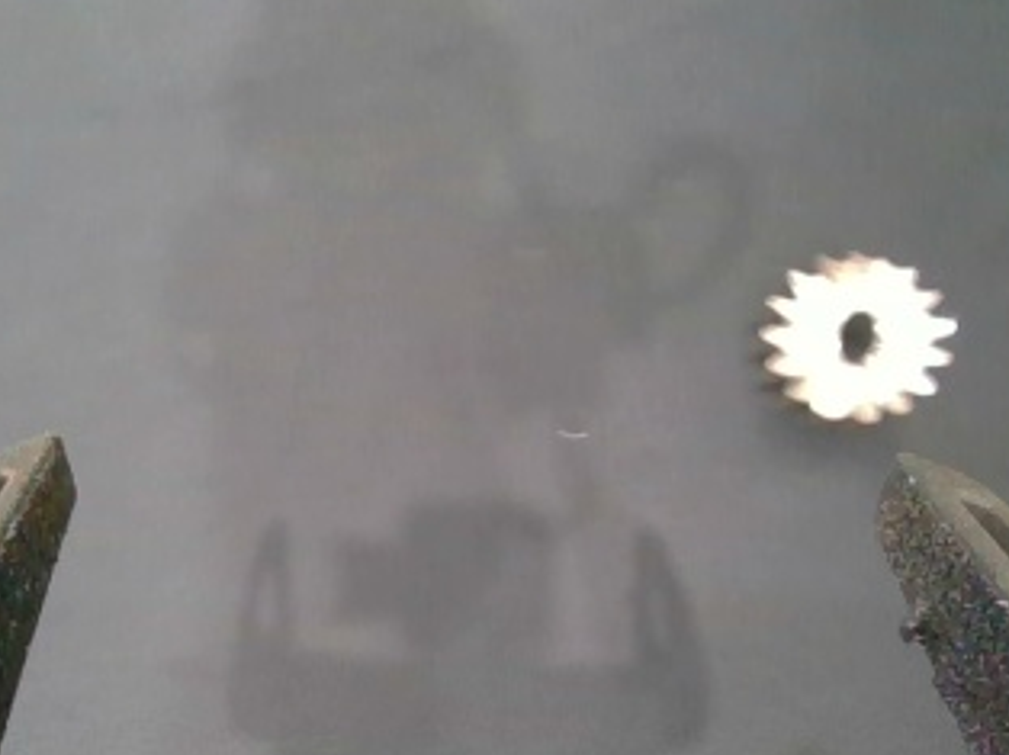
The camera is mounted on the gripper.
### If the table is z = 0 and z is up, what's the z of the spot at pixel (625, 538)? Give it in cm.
0

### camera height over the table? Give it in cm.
30

